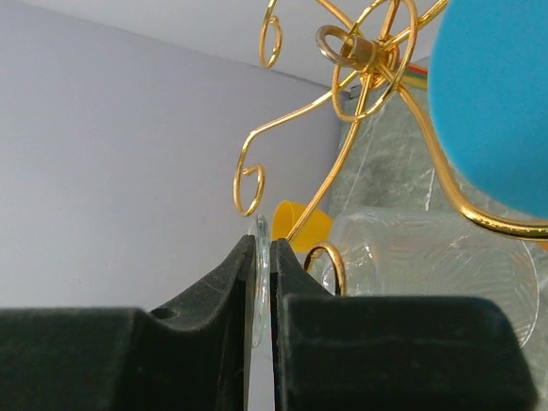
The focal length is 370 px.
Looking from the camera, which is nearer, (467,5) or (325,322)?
(325,322)

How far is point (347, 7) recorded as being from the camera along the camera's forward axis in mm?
498

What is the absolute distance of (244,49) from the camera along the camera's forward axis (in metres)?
0.68

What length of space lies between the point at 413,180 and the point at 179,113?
1.436ft

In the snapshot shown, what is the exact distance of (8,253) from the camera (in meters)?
0.62

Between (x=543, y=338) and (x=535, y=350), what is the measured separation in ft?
0.05

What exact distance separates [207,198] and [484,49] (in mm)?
674

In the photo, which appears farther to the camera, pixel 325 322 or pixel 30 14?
pixel 30 14

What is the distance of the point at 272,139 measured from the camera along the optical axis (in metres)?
0.77

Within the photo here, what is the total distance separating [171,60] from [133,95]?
0.320 ft

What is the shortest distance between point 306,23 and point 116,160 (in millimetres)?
401

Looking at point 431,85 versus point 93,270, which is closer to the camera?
point 431,85

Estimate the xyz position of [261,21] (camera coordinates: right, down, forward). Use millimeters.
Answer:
(-20, -288, 574)

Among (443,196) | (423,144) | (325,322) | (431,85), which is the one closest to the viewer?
(325,322)

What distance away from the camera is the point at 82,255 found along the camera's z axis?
65.6 cm

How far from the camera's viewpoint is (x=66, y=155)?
638mm

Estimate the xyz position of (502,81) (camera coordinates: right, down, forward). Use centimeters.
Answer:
(4.8, -2.6, 7.6)

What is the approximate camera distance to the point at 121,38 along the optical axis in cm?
65.8

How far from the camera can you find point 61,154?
2.084 feet

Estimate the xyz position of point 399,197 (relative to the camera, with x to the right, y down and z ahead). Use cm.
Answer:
(20.4, -1.2, 60.1)

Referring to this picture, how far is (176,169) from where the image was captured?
706 mm

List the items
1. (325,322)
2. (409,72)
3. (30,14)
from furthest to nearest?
(30,14)
(409,72)
(325,322)

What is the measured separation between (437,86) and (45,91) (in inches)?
27.51
